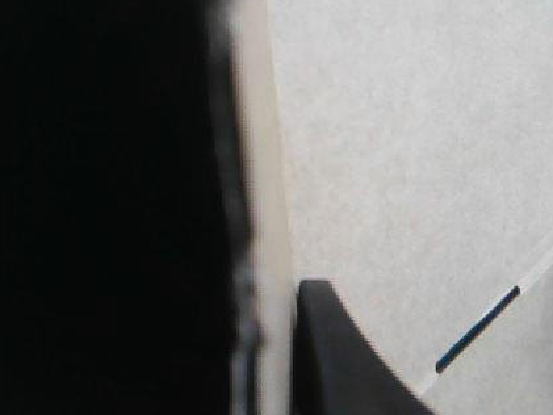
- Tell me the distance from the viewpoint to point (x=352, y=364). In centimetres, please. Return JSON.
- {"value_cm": 9}
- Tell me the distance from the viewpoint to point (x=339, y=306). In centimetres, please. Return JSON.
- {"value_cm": 11}
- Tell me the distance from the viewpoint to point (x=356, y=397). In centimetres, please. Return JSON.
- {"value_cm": 8}
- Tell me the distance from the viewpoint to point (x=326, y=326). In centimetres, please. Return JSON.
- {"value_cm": 10}
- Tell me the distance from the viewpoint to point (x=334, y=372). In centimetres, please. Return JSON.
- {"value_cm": 9}
